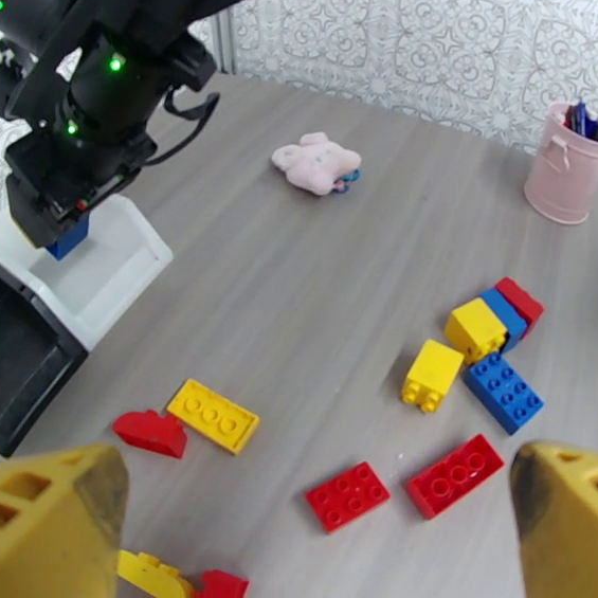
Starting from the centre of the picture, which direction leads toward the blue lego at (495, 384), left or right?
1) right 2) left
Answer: 1
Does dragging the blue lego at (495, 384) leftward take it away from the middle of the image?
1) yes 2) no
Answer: 2
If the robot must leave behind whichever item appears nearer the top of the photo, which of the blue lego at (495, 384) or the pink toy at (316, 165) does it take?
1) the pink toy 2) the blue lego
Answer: 2
